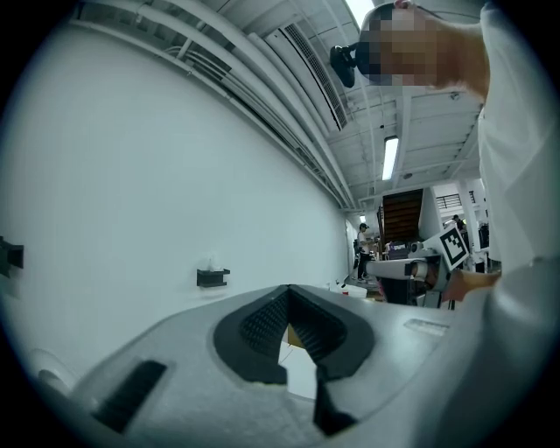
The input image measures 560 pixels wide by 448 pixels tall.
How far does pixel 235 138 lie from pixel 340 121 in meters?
1.219

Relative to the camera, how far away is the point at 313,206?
2.238m

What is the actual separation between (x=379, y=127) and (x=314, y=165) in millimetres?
1214

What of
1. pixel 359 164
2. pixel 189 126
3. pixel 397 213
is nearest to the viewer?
pixel 189 126

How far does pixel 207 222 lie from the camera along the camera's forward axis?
772 millimetres

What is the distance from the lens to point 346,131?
1.662 meters

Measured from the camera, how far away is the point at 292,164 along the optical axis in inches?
71.94

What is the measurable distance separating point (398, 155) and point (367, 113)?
1076 millimetres

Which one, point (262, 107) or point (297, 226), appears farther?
point (297, 226)

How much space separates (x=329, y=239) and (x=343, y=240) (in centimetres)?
156.0

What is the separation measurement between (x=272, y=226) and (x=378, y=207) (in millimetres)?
4667

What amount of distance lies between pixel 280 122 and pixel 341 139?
3.753 ft

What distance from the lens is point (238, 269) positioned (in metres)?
0.906

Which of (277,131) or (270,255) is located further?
(277,131)

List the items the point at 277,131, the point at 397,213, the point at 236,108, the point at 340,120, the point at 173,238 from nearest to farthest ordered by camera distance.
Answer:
the point at 173,238, the point at 236,108, the point at 340,120, the point at 277,131, the point at 397,213

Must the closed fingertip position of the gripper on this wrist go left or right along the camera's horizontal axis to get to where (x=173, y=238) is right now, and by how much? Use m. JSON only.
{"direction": "left", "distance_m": 0.590}

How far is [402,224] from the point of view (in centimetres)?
362.1

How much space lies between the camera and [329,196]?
10.546ft

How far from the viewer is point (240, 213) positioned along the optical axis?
0.996 meters

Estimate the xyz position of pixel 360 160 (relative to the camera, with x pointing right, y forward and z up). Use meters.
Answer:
(1.571, 2.264, 1.254)

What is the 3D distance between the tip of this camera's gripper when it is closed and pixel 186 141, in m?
1.043

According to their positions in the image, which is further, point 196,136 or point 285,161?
point 285,161

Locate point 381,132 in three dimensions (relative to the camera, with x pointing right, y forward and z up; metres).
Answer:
(1.557, 1.526, 1.420)

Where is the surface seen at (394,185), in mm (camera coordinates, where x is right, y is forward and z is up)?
(2802, 2656, 958)

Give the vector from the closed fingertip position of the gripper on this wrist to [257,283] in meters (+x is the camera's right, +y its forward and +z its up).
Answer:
(-0.210, 0.918, -0.443)

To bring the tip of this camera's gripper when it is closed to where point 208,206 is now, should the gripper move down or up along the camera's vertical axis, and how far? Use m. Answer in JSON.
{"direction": "up", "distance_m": 0.166}

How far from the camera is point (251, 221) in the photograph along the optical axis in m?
1.078
